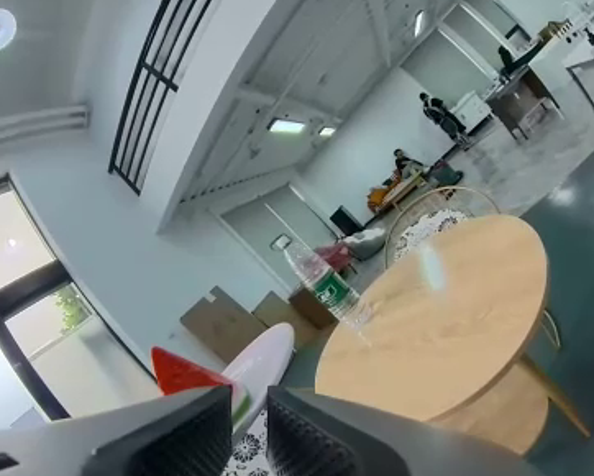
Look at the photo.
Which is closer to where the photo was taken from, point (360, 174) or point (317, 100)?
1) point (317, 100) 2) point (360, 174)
1

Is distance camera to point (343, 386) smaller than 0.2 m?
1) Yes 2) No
2

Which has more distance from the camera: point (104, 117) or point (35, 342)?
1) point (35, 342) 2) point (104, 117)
2

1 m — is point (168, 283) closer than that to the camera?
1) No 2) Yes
1

